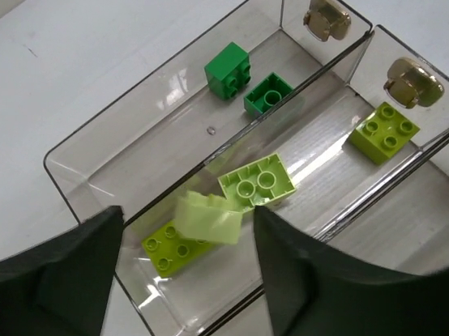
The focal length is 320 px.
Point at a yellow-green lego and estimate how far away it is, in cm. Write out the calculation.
Location: (386, 130)
Opposite edges: (367, 118), (399, 149)
Apparent span = √((399 − 367)² + (149 − 118)²) = 45 px
Actual span ≈ 3.0 cm
Distance = focal length × actual span / apparent span = 320 × 3.0 / 45 = 21.3 cm
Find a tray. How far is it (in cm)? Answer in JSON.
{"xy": [109, 163], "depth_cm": 27.3}
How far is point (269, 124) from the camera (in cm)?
21.6
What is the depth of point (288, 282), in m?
0.09
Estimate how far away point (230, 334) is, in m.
0.22
